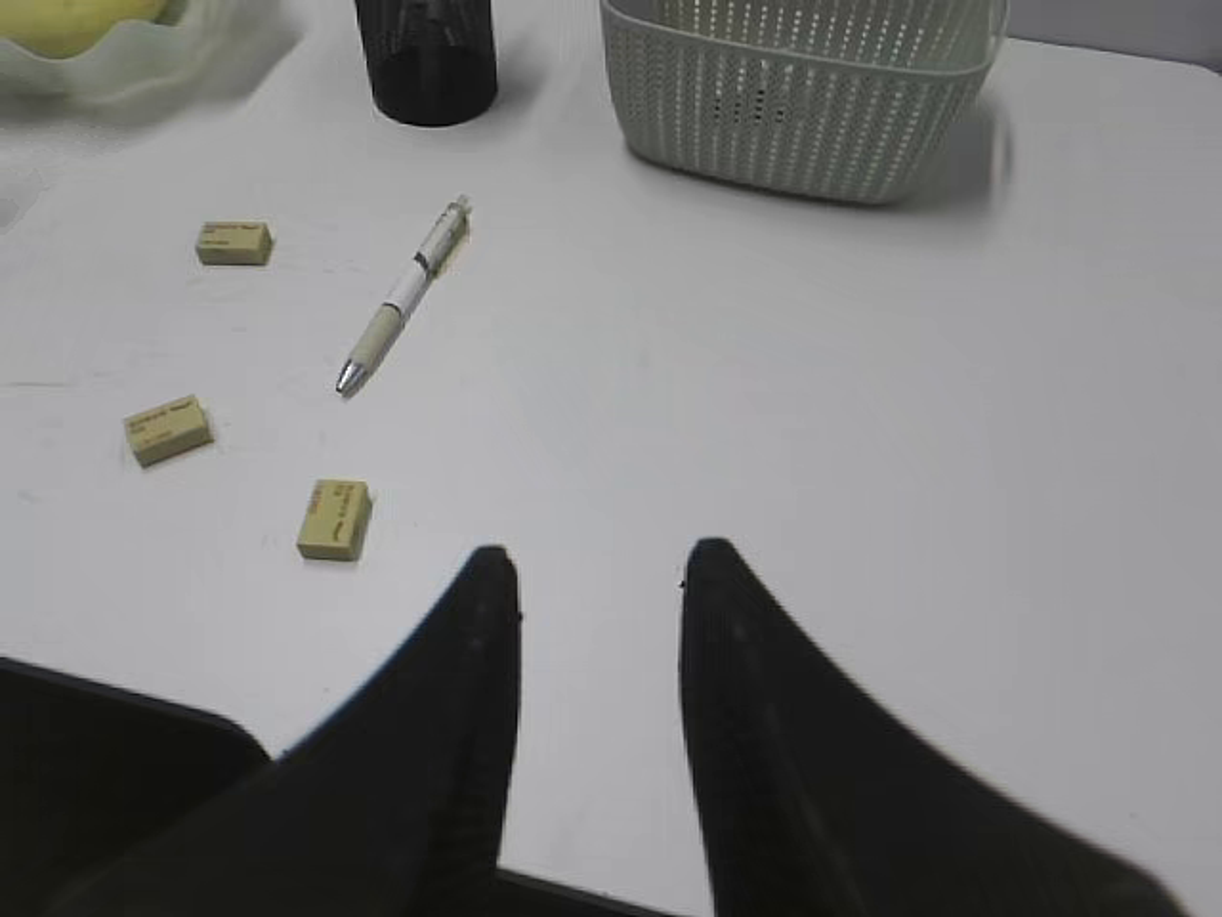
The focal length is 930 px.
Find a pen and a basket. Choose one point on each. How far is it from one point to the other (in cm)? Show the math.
Pen: pixel (434, 256), depth ≈ 46.2 cm
Basket: pixel (791, 96), depth ≈ 45.4 cm
Gap in the image plane ≈ 19.0 cm
Depth gap = 46.2 − 45.4 = 0.8 cm
Total distance = √(gap in the image plane² + depth gap²) = √(19.0² + 0.8²) = 19.0 cm
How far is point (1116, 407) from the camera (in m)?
0.421
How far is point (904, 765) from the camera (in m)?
0.073
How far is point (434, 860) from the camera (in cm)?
6.1
